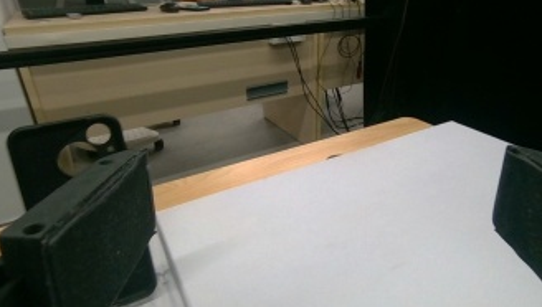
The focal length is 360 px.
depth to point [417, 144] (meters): 0.58
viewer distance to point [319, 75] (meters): 1.71
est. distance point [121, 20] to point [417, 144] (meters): 1.11
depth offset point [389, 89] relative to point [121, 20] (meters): 0.23
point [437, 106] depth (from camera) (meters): 1.46
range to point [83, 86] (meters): 1.29
